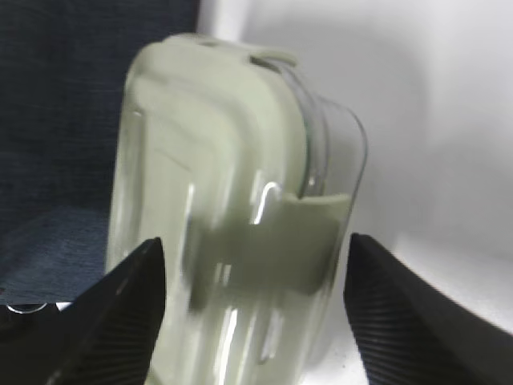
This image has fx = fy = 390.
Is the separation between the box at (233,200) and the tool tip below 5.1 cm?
yes

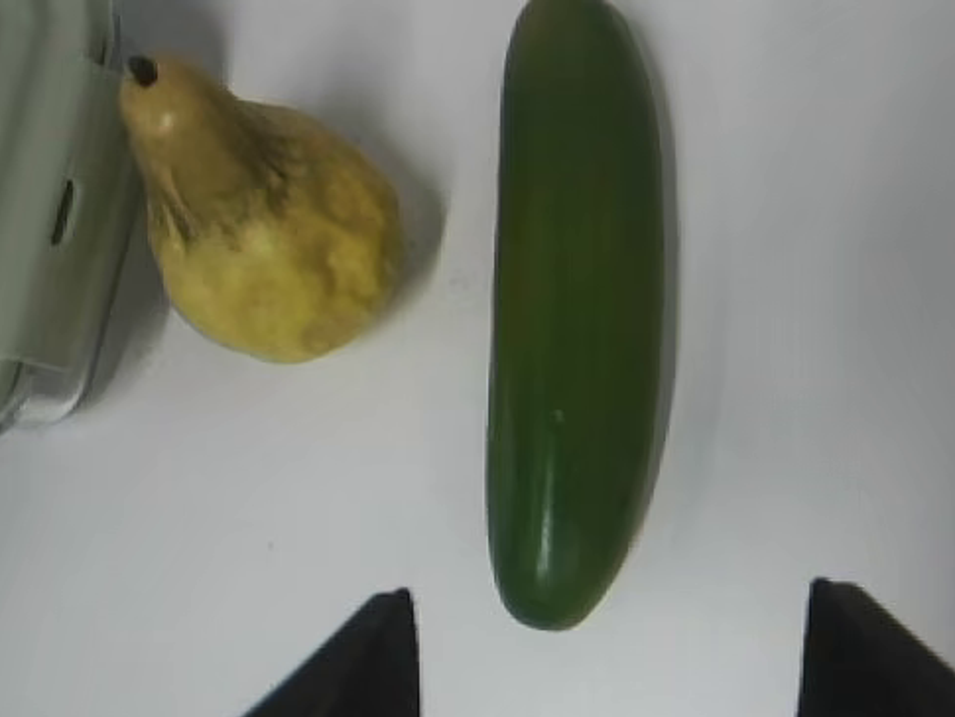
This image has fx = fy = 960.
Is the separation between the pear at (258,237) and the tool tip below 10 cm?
no

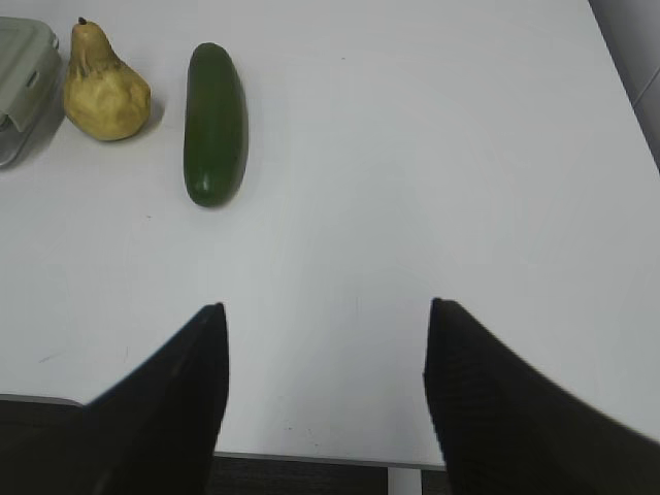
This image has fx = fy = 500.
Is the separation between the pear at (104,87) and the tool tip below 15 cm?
no

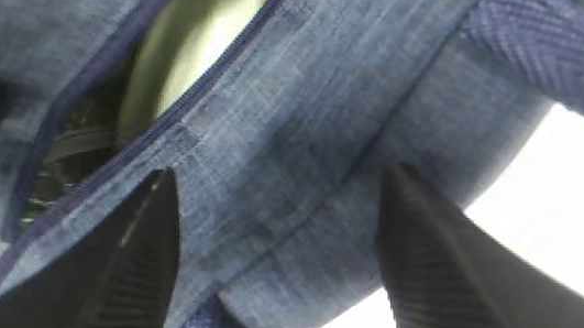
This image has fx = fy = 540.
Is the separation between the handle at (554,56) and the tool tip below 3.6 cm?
no

